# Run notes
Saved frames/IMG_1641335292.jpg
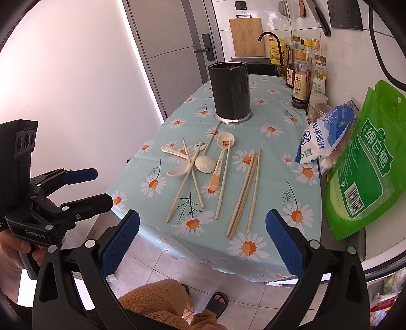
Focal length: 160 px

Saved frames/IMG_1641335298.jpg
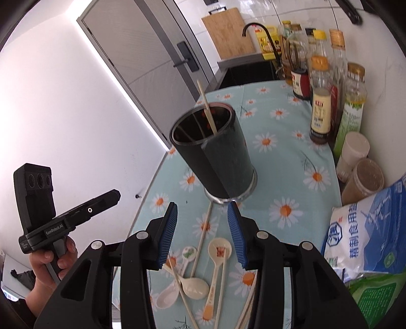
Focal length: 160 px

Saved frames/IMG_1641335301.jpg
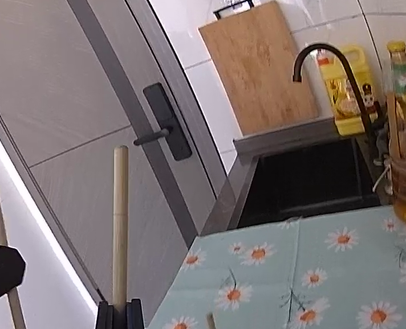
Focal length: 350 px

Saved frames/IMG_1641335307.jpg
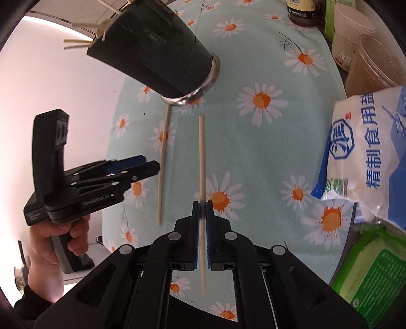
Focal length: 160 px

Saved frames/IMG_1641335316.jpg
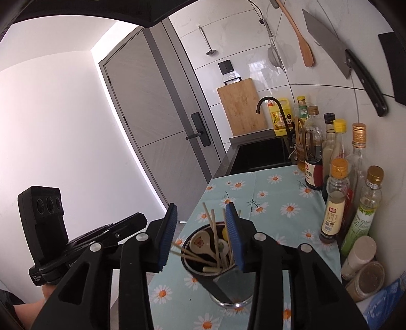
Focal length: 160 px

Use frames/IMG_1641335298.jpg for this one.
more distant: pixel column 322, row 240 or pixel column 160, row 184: Pixel column 160, row 184
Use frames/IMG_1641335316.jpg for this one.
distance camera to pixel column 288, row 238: 0.33 m
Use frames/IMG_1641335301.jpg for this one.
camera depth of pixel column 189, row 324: 0.49 m
